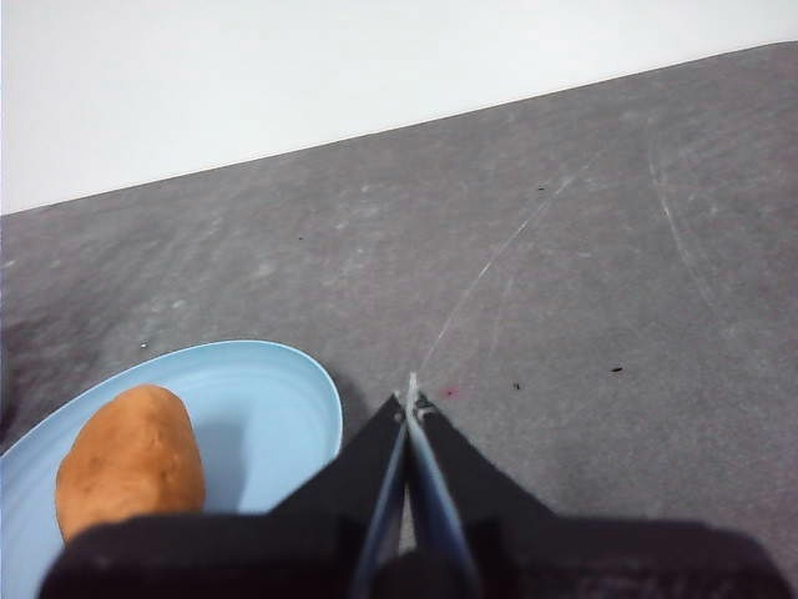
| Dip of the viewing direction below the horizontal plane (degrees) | 33 deg |
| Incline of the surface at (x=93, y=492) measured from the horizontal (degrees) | 20 deg |
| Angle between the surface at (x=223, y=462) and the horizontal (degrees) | 0 deg |
